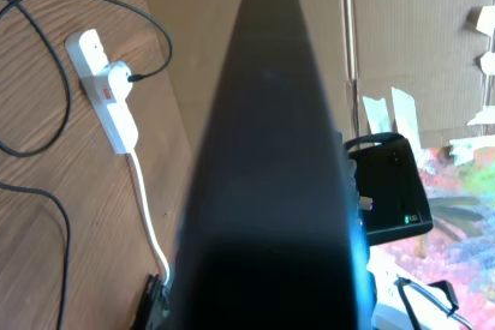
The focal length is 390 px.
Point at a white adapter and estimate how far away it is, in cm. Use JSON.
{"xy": [103, 76], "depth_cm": 56.3}
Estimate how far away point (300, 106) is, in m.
0.062
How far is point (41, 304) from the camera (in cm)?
43.4
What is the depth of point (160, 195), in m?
0.806
